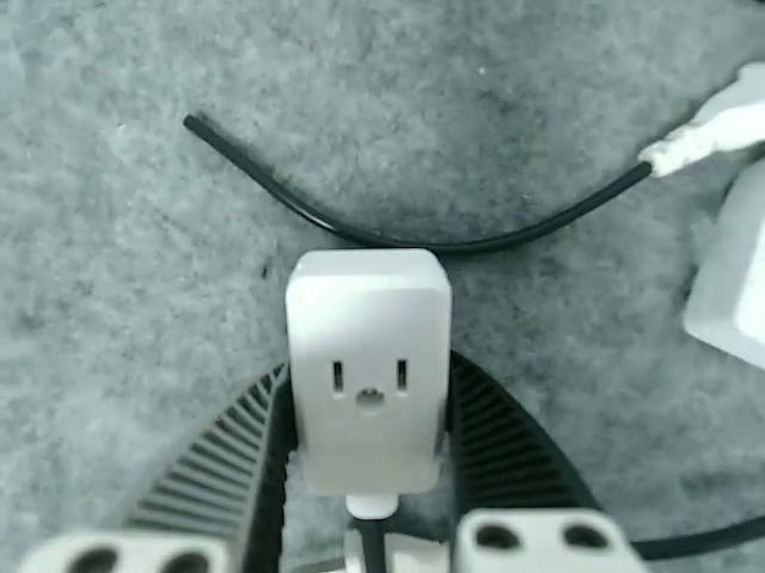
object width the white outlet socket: 31 mm
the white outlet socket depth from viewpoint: 104 mm
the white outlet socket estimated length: 52 mm
